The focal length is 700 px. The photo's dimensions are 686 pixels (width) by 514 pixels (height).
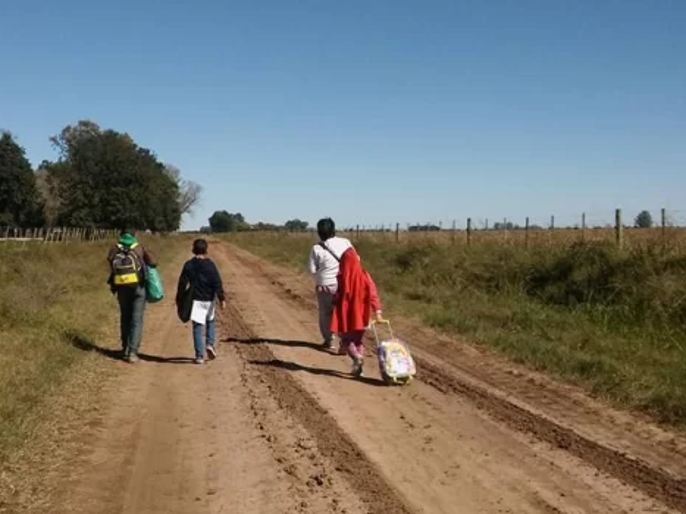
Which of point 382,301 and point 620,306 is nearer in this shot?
point 620,306

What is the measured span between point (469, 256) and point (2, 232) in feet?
141

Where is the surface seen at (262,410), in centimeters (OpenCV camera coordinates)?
(-84, 160, 724)

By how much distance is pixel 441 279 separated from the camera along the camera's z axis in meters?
19.9

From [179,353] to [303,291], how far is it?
936 cm

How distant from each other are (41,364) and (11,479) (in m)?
3.97

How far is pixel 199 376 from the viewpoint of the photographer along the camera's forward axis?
8924mm

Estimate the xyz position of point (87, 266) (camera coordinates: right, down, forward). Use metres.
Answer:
(-9.58, 0.36, 25.78)

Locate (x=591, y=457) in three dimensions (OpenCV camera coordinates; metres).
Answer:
(2.07, 1.68, 5.96)

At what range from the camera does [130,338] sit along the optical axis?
391 inches

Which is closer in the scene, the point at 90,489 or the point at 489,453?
the point at 90,489

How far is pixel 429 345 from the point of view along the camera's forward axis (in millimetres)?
11273

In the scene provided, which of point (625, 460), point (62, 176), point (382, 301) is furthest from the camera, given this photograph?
point (62, 176)

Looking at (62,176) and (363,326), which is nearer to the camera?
(363,326)

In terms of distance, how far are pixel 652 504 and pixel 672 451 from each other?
4.66 feet

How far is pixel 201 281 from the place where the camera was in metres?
9.67

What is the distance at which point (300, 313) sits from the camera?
15.0 m

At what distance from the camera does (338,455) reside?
5794 mm

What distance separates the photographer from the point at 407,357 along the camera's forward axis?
27.7 ft

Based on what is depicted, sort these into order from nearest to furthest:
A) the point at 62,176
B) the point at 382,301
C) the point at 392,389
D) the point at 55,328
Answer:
the point at 392,389
the point at 55,328
the point at 382,301
the point at 62,176

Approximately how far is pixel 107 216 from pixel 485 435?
5701 cm

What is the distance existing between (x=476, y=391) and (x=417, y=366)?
1.48 meters

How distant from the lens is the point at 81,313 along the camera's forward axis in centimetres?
1365
